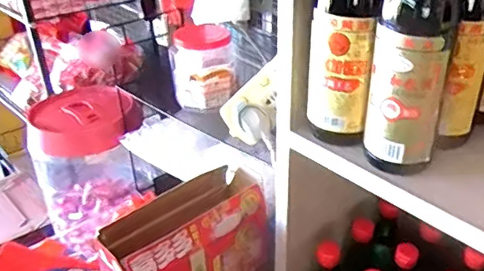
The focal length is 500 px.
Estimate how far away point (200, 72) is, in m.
0.779
